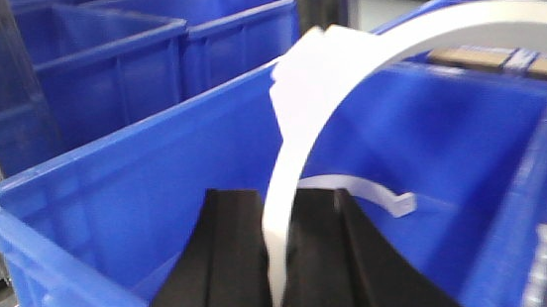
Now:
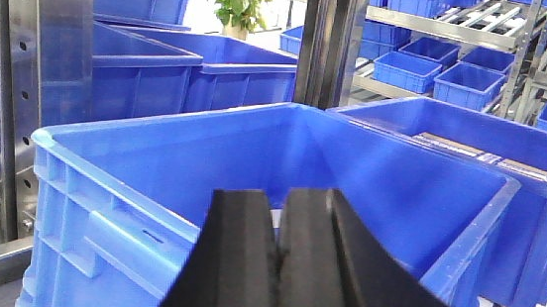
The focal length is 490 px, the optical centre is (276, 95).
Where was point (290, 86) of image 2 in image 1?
[295, 21]
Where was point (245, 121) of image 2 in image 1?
[237, 95]
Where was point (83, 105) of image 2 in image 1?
[45, 132]
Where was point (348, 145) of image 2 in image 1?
[361, 89]
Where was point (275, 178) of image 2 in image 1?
hidden
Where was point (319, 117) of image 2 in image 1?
hidden
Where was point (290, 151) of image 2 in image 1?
hidden
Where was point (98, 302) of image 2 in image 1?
out of view
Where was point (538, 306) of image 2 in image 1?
out of view
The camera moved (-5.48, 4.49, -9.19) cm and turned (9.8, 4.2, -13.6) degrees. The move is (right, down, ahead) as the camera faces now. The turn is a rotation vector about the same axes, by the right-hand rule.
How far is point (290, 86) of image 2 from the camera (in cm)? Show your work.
In image 1: (295, 21)
Lens distortion: small
Corrected for the turn = (295, 21) rotated by (-9.8, -4.2, 13.6) degrees = (266, 107)
Parallax in x = 266 − 290 = -24 px
Pixels from centre = 266 − 276 = -10 px
Depth = (focal length × move right − pixels from centre × move ahead) / parallax = (490 × (-5.48) − (-10) × (-9.19)) / (-24) = (-2685.2 − 91.9) / (-24) = -2777.1 / (-24) = 115.7 cm
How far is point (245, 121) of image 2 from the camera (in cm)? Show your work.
In image 1: (237, 95)
Lens distortion: small
Corrected for the turn = (237, 95) rotated by (-9.8, -4.2, 13.6) degrees = (191, 165)
Parallax in x = 191 − 245 = -54 px
Pixels from centre = 191 − 276 = -85 px
Depth = (focal length × move right − pixels from centre × move ahead) / parallax = (490 × (-5.48) − (-85) × (-9.19)) / (-54) = (-2685.2 − 781.15) / (-54) = -3466.35 / (-54) = 64.2 cm
